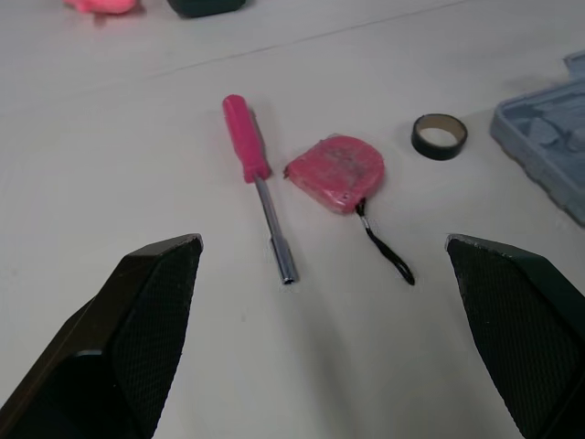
Q1. Locate a tape measure with one point. If it isn't there, say not visible.
A1. (337,172)

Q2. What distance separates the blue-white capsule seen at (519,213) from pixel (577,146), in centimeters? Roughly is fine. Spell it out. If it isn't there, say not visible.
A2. not visible

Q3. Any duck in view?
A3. nope

